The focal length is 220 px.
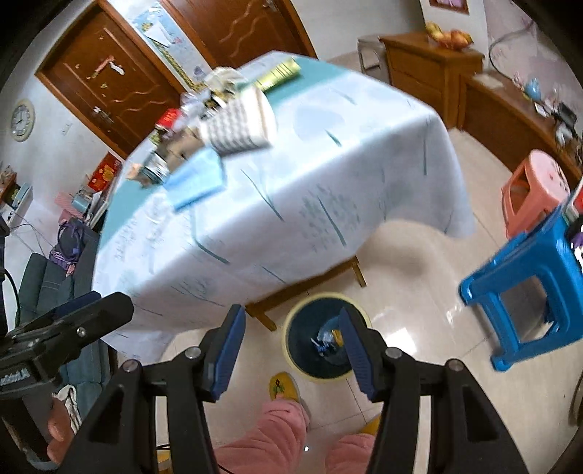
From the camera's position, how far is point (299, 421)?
1.758ft

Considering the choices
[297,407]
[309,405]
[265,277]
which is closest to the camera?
[265,277]

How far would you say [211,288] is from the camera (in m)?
0.296

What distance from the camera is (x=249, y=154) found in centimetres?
25.8

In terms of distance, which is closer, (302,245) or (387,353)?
(387,353)

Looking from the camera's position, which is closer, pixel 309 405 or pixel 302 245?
pixel 302 245

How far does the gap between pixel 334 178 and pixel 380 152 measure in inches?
2.31

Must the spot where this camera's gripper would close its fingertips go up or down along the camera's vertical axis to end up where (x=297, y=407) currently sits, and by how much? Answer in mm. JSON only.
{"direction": "down", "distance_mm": 454}

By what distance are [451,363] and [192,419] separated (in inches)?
3.64

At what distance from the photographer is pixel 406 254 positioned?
761 millimetres

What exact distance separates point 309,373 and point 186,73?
87.03 inches

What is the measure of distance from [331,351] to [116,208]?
0.801 metres

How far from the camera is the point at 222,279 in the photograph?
11.30 inches

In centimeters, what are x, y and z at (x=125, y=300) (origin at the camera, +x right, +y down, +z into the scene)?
(-9.5, 2.8, 10.0)

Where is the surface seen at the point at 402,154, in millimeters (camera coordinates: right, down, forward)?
(125, -109, 213)

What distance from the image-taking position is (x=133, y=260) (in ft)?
0.923

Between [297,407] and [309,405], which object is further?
[309,405]

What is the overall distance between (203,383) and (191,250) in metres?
0.191

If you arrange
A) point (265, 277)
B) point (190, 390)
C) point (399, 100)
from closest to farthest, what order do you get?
point (190, 390) < point (399, 100) < point (265, 277)

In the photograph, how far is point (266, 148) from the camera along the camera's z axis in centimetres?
24.9

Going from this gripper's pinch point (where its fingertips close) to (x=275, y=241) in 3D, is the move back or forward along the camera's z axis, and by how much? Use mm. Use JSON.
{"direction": "forward", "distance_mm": 132}

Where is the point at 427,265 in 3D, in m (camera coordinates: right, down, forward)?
(0.502, 0.051, 0.713)

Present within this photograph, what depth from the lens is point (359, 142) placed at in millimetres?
197

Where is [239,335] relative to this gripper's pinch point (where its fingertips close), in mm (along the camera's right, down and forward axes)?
(-28, 6, -23)

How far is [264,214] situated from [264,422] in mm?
602

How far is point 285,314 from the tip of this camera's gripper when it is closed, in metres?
0.754

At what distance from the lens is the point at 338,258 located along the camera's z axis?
1.137ft
